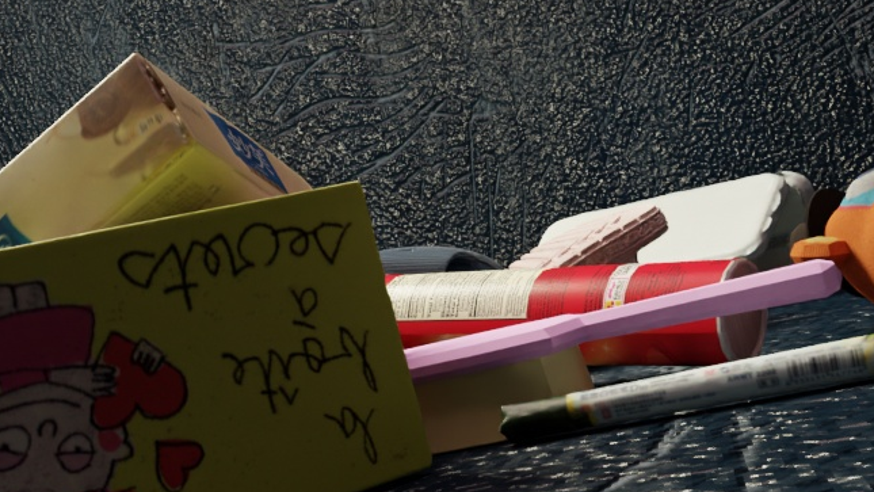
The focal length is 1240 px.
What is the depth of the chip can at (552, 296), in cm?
64.1
